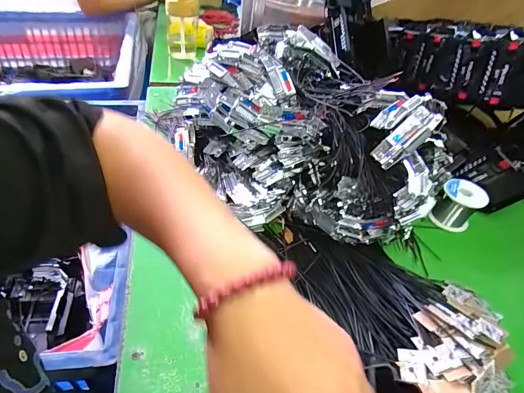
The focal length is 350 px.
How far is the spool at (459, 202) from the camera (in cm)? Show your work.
Opposite edges: (472, 181), (447, 231)
Physical span ≈ 8.9 cm
Span in the image = sqrt((472 - 447)^2 + (231 - 181)^2) = 56 px
Depth = focal length * physical span / span in the image = 350 * 8.9 / 56 = 55.6 cm
